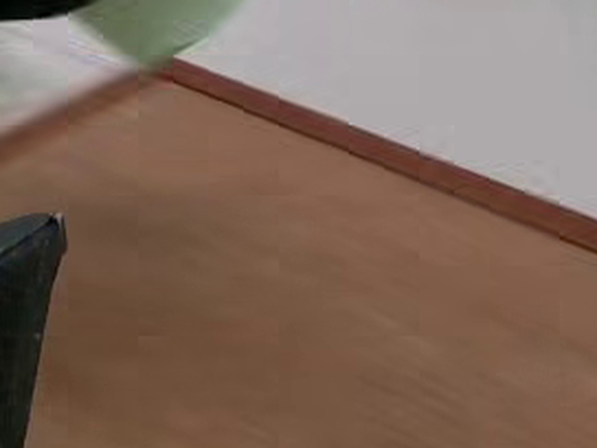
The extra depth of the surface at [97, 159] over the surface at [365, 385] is ninety-three millimetres.
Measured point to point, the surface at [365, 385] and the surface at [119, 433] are seventy-three millimetres apart.
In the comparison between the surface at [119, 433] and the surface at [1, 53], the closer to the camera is the surface at [119, 433].
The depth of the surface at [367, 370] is two hundred sixty-seven millimetres.
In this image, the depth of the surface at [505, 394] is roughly two hundred fifty-nine millimetres.
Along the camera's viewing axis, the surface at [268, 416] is two hundred fifty-three millimetres out.
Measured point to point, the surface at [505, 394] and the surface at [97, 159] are one hundred ninety millimetres apart.
